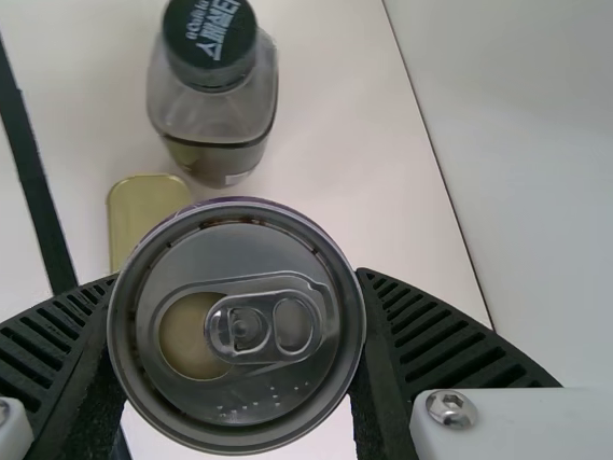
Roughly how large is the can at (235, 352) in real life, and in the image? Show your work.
Actual span ≈ 5.4 cm
Opposite edges: (235, 197), (235, 454)
Span in the image = 454 - 197 = 257 px
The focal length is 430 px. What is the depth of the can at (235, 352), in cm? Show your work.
Distance = focal length · actual span / span in the image = 430 · 5.4 / 257 = 9.0 cm
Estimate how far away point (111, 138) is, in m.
0.323
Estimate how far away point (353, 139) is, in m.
0.346
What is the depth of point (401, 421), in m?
0.070
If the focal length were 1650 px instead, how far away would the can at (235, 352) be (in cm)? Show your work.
Distance = focal length · actual span / span in the image = 1650 · 5.4 / 257 = 34.7 cm
